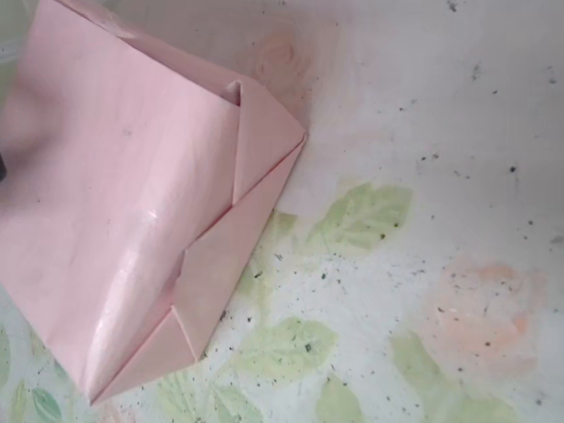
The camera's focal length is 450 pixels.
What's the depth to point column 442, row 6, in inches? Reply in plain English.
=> Relative to the camera, point column 442, row 6 sits at a depth of 8.1 in.
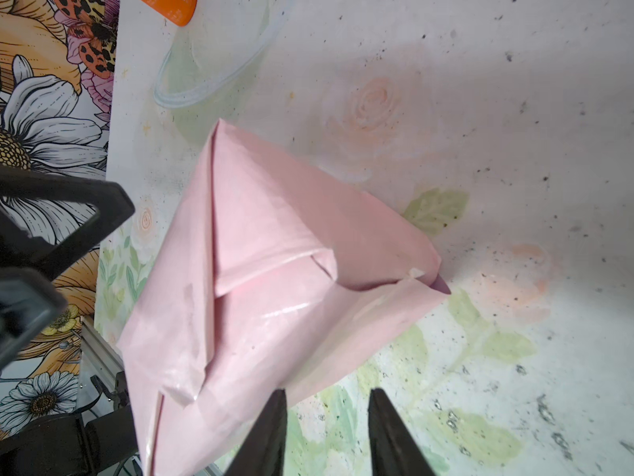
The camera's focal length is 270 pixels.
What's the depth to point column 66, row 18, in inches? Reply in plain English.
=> Relative to the camera, point column 66, row 18 sits at a depth of 19.9 in.
